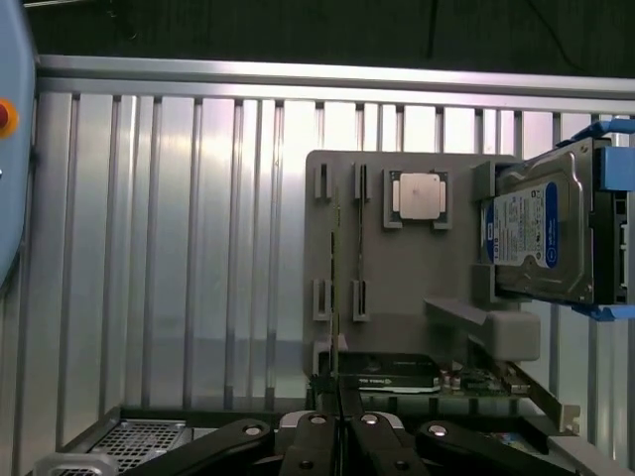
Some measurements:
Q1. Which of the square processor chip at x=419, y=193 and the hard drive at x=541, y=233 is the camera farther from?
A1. The square processor chip.

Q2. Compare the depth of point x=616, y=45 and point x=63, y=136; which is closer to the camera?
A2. Point x=63, y=136.

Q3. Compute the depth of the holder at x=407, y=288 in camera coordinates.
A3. 37.0 cm.

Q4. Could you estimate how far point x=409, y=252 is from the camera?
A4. 37.1 cm.

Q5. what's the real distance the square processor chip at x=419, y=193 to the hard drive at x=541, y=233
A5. 11.4 cm.

